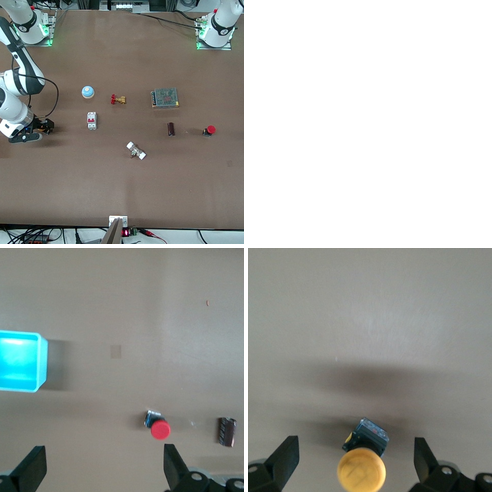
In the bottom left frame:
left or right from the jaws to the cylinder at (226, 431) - Right
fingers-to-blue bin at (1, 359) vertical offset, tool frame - Up by 71 mm
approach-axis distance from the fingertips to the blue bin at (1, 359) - 280 mm
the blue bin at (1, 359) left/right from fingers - Left by 249 mm
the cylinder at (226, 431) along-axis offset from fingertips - 291 mm
